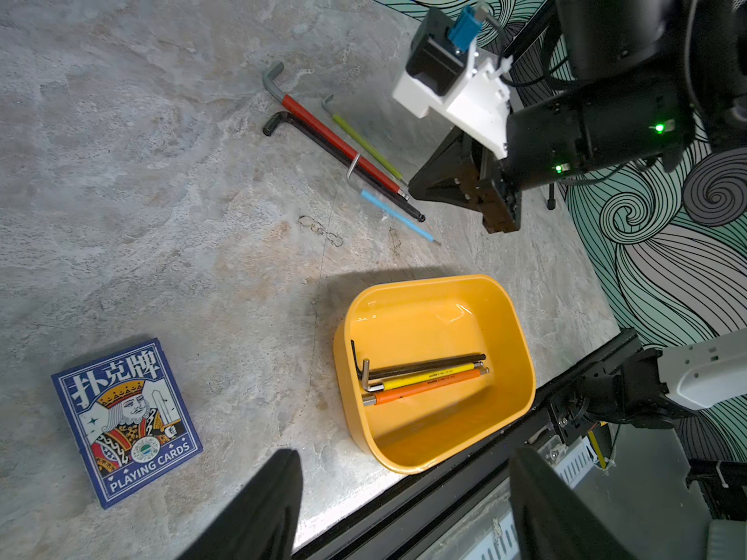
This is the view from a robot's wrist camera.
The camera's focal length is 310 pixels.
From the fingertips, the distance to the storage box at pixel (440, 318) comes to 32.8 centimetres.
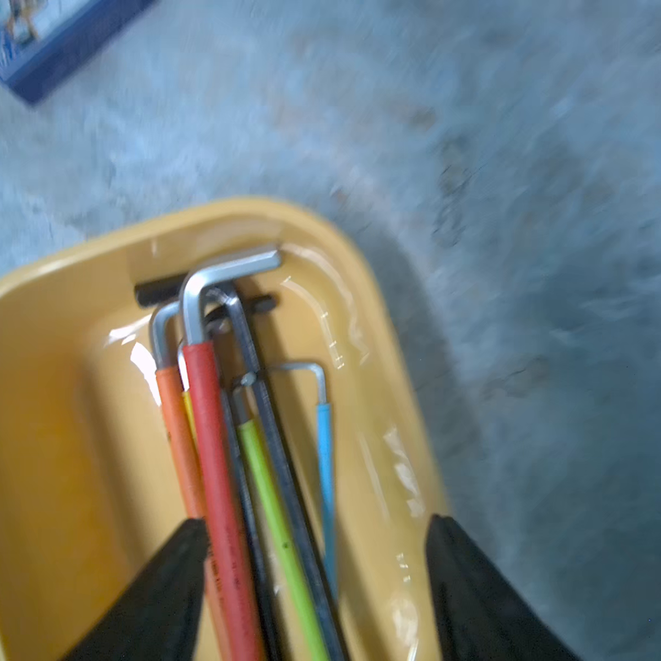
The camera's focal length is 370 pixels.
From the fingertips, the distance to the box at pixel (32, 39) comes to 24.6 centimetres.
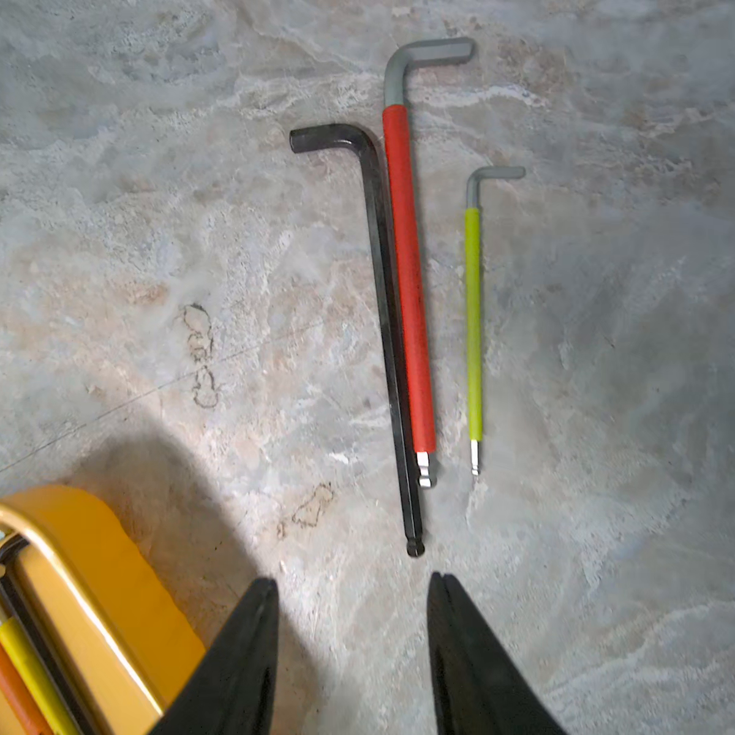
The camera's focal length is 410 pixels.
From the fingertips, the distance to the thinner green hex key comes to 21.9 centimetres.
